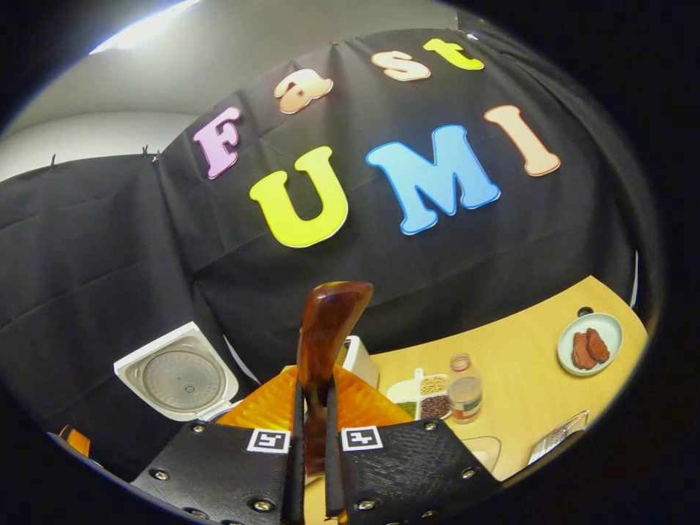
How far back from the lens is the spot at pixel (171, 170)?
0.883 m

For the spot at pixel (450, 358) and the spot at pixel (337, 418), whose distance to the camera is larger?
The spot at pixel (450, 358)

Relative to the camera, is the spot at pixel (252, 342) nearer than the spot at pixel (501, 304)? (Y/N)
N

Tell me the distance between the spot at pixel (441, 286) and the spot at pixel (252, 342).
0.840 m

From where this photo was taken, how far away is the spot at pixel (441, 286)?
0.719 m

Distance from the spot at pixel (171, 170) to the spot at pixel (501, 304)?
1.611 m

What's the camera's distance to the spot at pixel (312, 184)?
0.746 m

